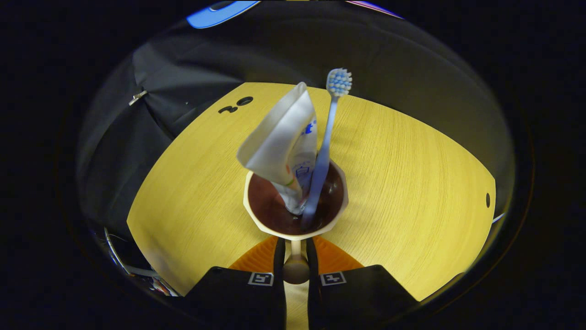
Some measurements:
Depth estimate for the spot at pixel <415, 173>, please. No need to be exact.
~20 centimeters
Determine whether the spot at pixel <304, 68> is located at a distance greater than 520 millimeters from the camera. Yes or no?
no
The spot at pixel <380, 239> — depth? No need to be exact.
~16 centimeters
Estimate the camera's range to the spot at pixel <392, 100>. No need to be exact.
~24 centimeters
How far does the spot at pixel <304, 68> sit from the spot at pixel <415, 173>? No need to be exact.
~35 centimeters
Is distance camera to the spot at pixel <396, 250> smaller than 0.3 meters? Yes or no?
yes
